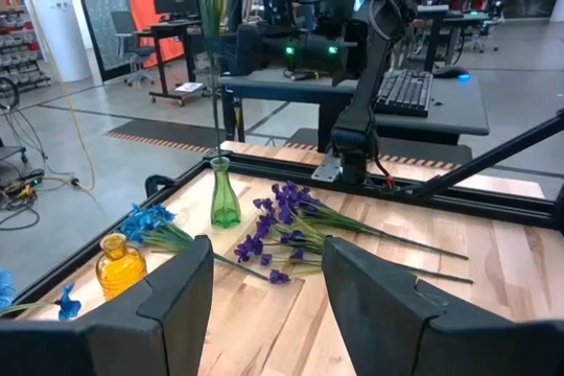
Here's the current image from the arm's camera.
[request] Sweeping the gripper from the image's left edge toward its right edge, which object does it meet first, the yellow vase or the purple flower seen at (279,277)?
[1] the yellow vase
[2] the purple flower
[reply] [1]
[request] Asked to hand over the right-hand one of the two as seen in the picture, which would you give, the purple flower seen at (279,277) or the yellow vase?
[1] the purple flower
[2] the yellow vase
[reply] [1]
